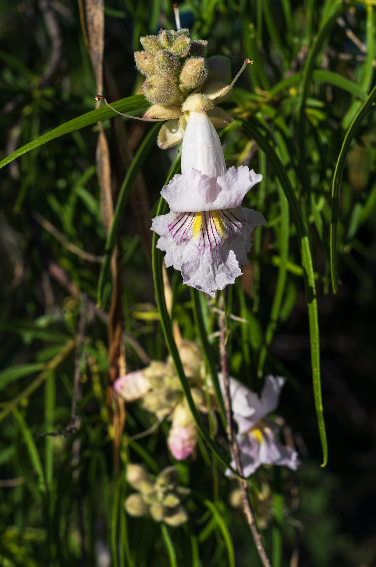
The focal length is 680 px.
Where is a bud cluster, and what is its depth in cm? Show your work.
Pixel: (180, 80)
Edge pixels: (168, 30), (181, 141)
Apparent size = √((181 − 168)² + (141 − 30)²) = 112 px
Actual size ≈ 2.2 cm
Distance from the camera = focal length × actual size ÷ apparent size = 680 × 2.2 ÷ 112 = 13.4 cm
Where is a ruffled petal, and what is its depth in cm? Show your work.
Pixel: (206, 245)
Edge pixels: (157, 245), (249, 244)
Apparent size = √((249 − 157)² + (245 − 244)²) = 92 px
Actual size ≈ 1.8 cm
Distance from the camera = focal length × actual size ÷ apparent size = 680 × 1.8 ÷ 92 = 13.3 cm
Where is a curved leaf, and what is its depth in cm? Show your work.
Pixel: (307, 266)
Edge pixels: (253, 118), (324, 464)
Apparent size = √((324 − 253)² + (464 − 118)²) = 353 px
Actual size ≈ 7.1 cm
Distance from the camera = focal length × actual size ÷ apparent size = 680 × 7.1 ÷ 353 = 13.7 cm
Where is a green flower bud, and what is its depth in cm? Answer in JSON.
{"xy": [160, 90], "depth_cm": 13.2}
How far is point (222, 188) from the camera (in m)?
0.13
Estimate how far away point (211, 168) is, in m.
0.13
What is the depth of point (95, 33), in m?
0.16
